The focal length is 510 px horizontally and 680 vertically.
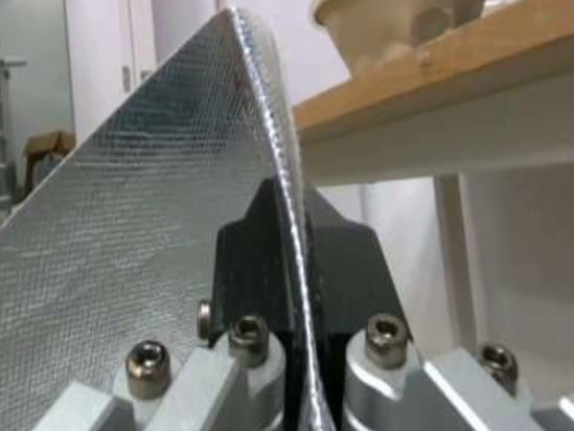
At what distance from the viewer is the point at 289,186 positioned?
0.389 feet

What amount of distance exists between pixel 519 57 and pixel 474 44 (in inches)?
1.05

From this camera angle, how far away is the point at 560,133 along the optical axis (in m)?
0.354

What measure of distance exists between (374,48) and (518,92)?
0.452 ft

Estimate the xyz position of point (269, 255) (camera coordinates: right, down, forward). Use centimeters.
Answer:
(-0.4, 0.7, 11.3)

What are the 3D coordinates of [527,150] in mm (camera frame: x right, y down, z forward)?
(172, -35, 379)

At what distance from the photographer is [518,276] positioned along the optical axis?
1153mm

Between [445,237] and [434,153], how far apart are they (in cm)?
73.9

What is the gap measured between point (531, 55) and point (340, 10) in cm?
21.3

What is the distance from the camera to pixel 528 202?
1103mm

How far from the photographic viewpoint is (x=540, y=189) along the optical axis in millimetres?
1072

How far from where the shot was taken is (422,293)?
57.01 inches

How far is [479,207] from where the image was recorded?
122.3cm

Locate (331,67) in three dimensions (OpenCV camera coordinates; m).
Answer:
(0.134, -0.339, 1.561)

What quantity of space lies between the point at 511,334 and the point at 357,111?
0.899 meters

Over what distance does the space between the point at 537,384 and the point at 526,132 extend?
2.943ft

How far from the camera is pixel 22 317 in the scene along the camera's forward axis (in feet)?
0.518

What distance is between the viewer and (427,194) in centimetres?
137.4
